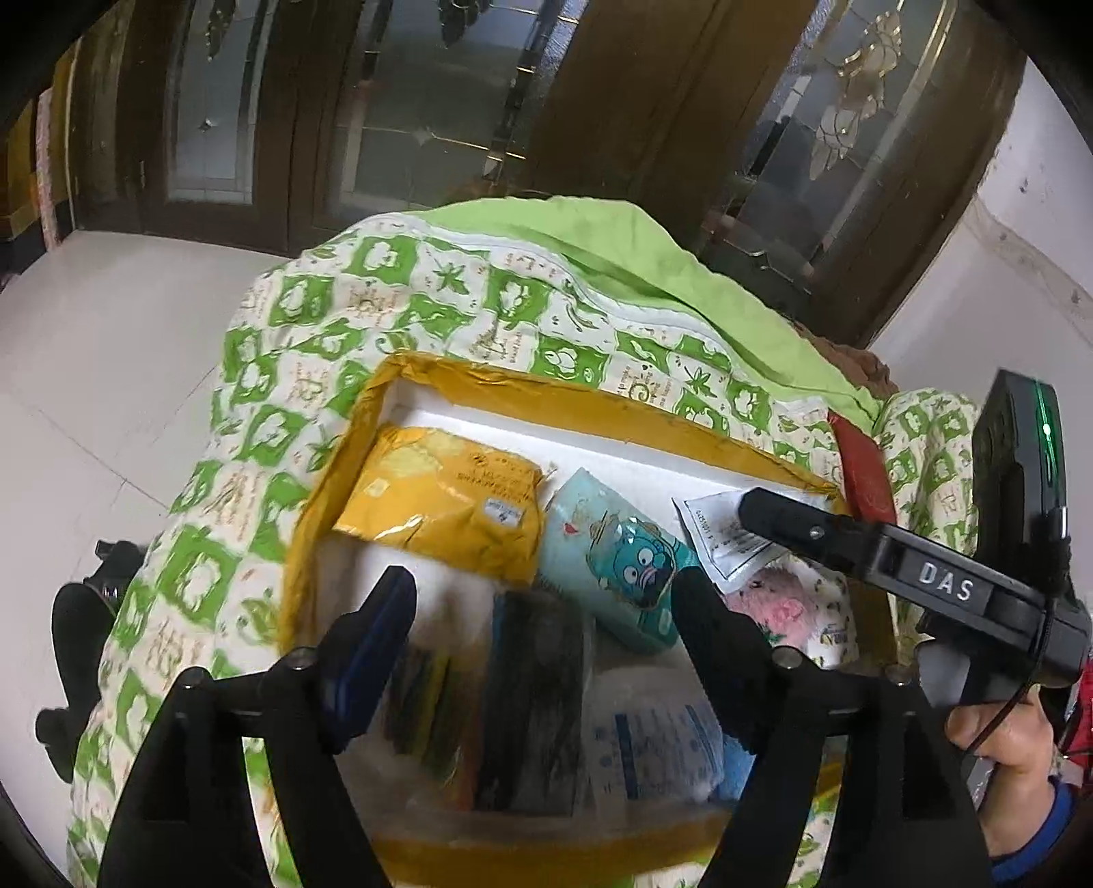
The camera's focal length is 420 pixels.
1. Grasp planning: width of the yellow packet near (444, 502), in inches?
3 in
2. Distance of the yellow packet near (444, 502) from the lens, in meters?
0.14 m
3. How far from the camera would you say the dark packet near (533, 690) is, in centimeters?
12 cm
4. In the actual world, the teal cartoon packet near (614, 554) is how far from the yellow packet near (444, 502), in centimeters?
8 cm
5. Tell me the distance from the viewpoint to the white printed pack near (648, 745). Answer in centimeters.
12 cm
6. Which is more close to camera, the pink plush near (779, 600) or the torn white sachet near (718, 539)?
The pink plush
